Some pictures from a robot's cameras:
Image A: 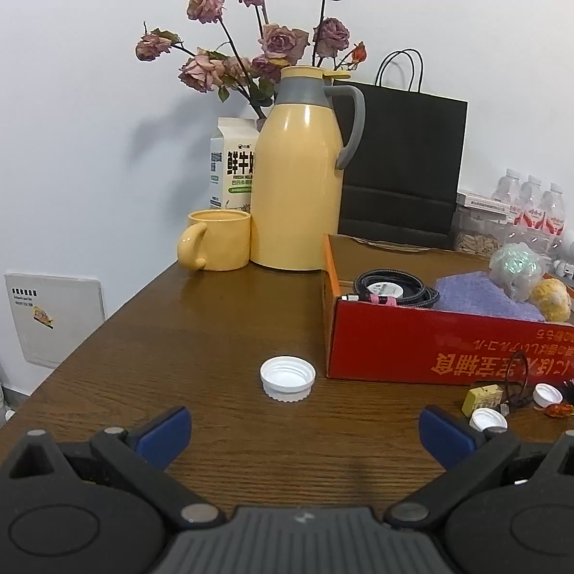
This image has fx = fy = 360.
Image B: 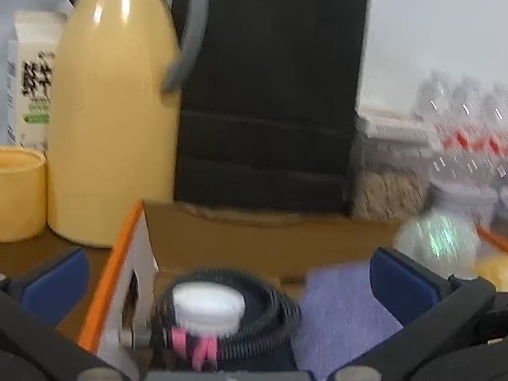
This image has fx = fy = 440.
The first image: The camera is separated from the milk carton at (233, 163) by 54cm.
